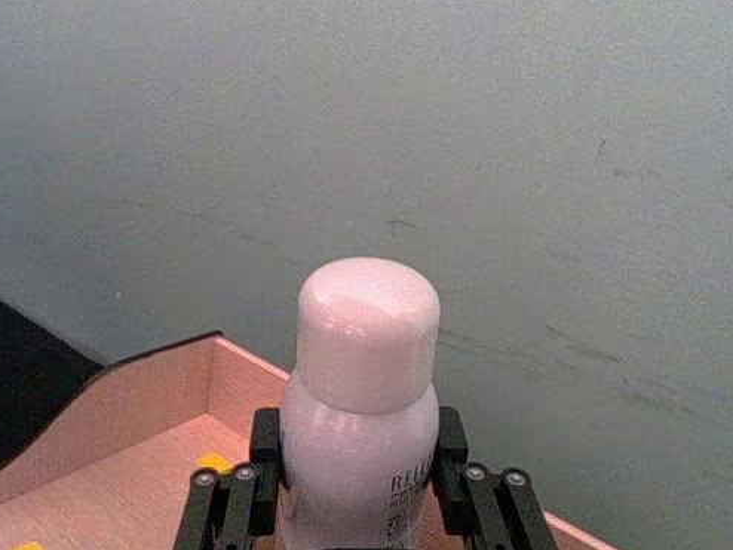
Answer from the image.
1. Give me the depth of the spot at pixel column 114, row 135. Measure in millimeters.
roughly 498 mm
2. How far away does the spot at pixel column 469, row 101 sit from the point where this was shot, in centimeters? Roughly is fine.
roughly 33 cm
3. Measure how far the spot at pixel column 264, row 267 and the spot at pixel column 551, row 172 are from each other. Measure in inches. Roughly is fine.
roughly 9 in
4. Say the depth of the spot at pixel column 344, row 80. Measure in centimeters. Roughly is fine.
roughly 37 cm
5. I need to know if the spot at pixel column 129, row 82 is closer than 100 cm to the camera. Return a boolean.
true
